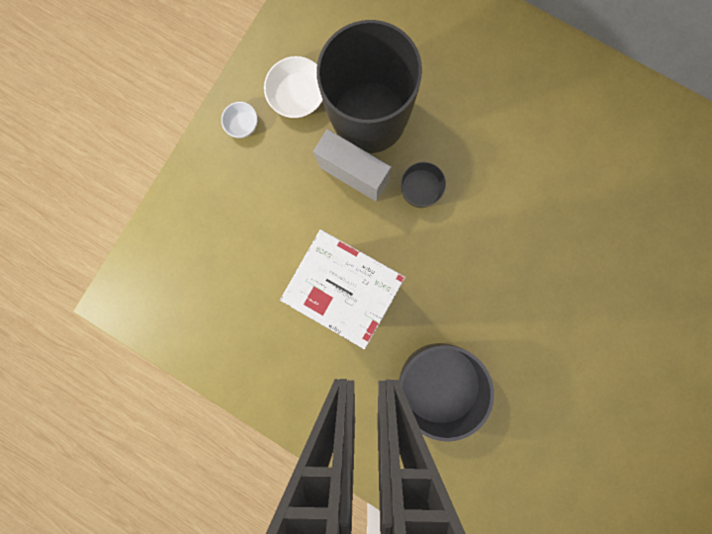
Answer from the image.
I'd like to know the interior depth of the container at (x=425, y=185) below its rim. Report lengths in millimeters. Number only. 28
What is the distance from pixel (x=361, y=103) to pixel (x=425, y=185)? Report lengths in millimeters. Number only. 173
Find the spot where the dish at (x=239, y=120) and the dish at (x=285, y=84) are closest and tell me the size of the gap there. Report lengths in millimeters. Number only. 26
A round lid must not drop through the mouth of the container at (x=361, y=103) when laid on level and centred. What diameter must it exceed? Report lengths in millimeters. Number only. 129
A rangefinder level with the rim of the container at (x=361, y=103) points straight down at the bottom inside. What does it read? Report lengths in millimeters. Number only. 130
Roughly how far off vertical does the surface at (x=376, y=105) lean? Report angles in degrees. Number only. 90
